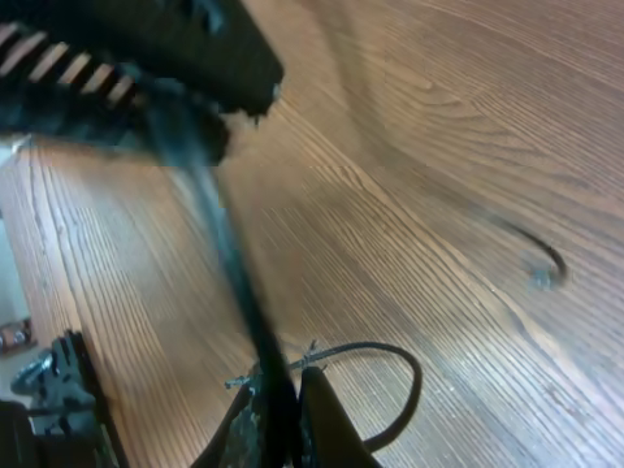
(1) I'm wondering how far the spot at pixel (131, 269) is from the spot at pixel (391, 144). Report lengths in m. Tell me briefly.
Solution: ~0.34 meters
(2) Quick one: depth of the spot at pixel (8, 27), in m? Answer in a sentence.
Solution: That's 0.06 meters.
(3) Depth of the spot at pixel (391, 144) from the viewer, in m? Tell me briefly.
Solution: Roughly 0.45 meters.
(4) Where along the depth axis is the spot at pixel (209, 316), counting from the camera, in m? Answer in a sentence.
Solution: I'd estimate 0.44 meters.
(5) Estimate how far from the lens the spot at pixel (64, 330) is. Report lengths in m. Tell me briefly.
Solution: About 0.51 meters from the camera.
(6) Calculate the distance from the spot at pixel (280, 173) to the spot at pixel (8, 27). Report lengths in m. Tell me briefly.
Solution: Estimated: 0.42 meters.
(7) Let me know whether the spot at pixel (131, 269) is farther from the camera than 0.2 meters. True or false?
Solution: True
